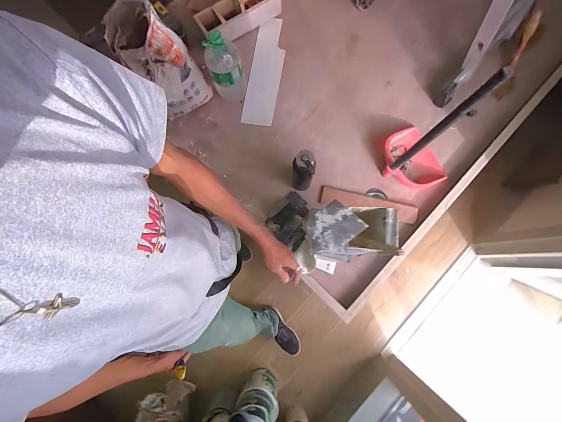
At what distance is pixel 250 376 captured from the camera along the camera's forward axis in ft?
3.983

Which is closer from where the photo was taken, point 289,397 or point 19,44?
point 19,44

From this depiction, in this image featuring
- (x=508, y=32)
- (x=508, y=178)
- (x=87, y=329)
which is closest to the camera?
(x=87, y=329)

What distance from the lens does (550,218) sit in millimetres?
1023

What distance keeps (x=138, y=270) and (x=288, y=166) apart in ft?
2.969

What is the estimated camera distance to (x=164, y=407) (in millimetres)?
1077

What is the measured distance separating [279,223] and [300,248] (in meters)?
0.139

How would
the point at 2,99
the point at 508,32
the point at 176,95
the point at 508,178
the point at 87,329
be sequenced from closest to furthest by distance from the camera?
1. the point at 2,99
2. the point at 87,329
3. the point at 176,95
4. the point at 508,32
5. the point at 508,178

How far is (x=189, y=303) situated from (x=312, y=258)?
594mm

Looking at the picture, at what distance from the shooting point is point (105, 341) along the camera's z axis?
0.255 m

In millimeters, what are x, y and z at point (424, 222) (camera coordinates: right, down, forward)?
(588, 46, 1002)

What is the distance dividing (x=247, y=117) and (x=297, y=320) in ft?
3.448

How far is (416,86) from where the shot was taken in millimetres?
1173

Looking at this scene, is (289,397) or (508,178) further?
(508,178)

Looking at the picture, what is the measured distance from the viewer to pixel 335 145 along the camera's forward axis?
43.74 inches

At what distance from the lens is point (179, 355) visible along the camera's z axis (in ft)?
2.188

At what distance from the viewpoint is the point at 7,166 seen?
14.8 cm

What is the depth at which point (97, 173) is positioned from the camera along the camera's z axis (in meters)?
0.197

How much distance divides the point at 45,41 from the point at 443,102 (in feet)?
4.545

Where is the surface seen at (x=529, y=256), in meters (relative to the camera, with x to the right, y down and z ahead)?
(1.062, 0.193, 1.043)

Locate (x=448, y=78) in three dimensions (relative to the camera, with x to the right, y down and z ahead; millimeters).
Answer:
(755, -595, 1099)

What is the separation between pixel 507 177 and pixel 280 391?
5.654 feet

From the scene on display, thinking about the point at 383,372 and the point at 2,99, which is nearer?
the point at 2,99
